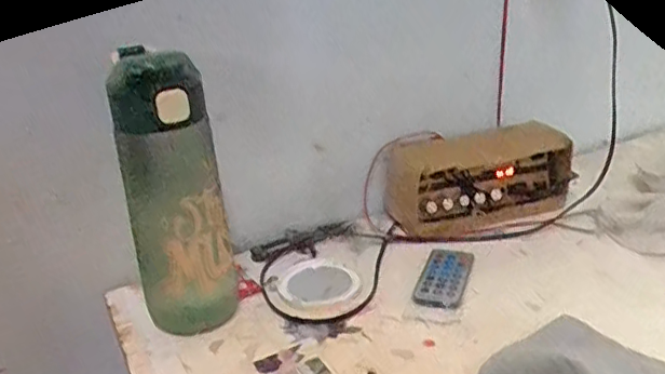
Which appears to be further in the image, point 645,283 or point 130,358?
point 645,283

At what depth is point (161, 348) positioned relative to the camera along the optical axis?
0.516 metres

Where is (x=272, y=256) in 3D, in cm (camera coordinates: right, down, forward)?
(-5.7, 6.6, 61.8)

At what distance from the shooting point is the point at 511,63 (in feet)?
2.347

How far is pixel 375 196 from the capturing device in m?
0.675

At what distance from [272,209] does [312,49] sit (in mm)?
161

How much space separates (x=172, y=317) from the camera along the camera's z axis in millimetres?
511

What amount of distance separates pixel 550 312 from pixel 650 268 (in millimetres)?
118

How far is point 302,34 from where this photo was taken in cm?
61.3

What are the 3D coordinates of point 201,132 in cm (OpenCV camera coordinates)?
(-9.4, -3.9, 46.5)

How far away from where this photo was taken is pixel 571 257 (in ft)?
1.950

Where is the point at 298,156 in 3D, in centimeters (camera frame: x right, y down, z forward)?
(-3.4, -3.1, 64.4)

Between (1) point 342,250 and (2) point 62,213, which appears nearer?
(2) point 62,213

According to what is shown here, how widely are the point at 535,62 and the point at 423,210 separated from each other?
0.236 meters

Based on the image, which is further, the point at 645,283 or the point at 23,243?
the point at 645,283

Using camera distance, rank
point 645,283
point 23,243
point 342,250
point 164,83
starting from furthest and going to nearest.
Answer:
1. point 342,250
2. point 645,283
3. point 23,243
4. point 164,83

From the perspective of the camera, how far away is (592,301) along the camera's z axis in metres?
0.533

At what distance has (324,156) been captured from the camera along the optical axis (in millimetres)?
656

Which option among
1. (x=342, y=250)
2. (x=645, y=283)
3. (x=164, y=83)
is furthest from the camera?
(x=342, y=250)

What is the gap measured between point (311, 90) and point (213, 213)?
0.664ft

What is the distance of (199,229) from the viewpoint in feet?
1.560

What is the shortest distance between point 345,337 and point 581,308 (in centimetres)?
19.2

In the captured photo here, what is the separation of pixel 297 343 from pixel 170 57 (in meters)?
0.234
